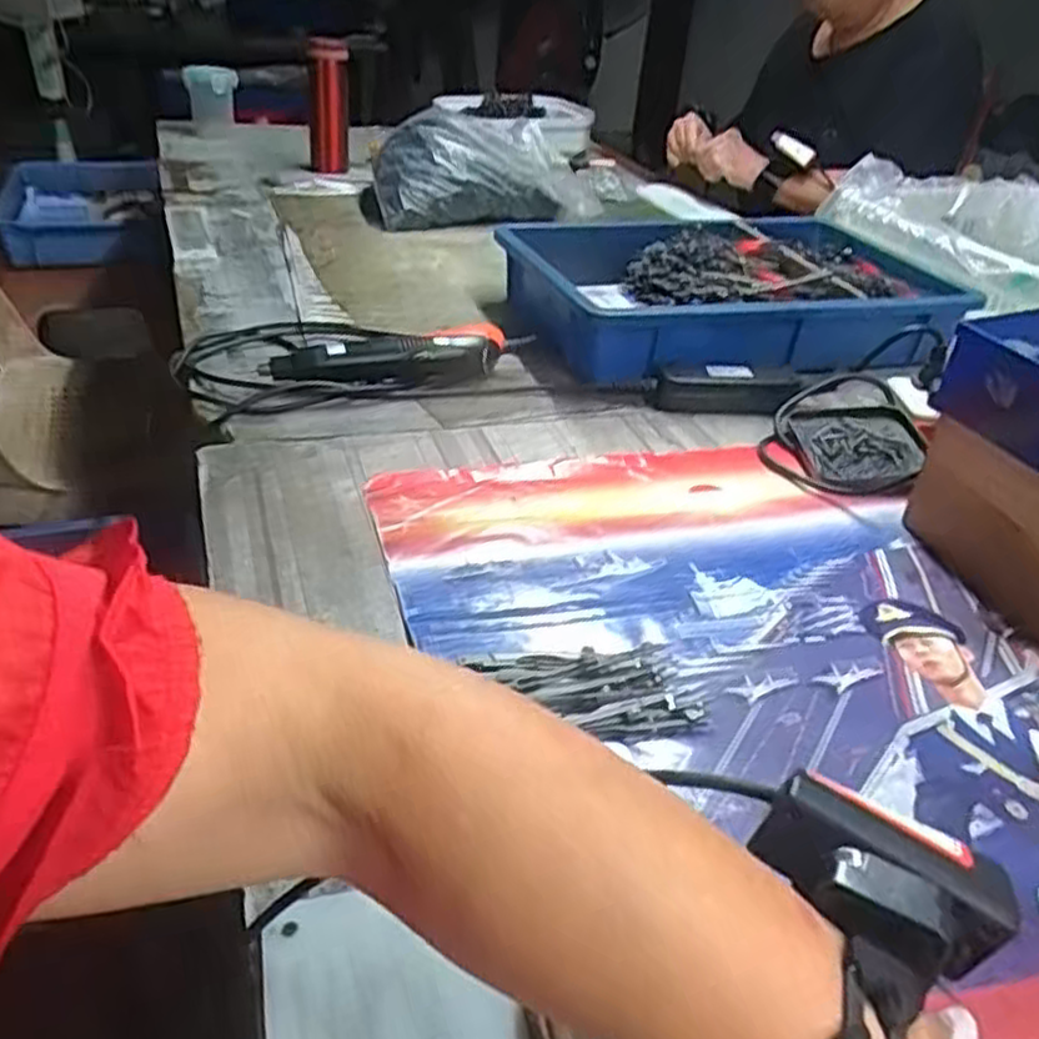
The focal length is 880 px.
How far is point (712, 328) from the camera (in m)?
0.869
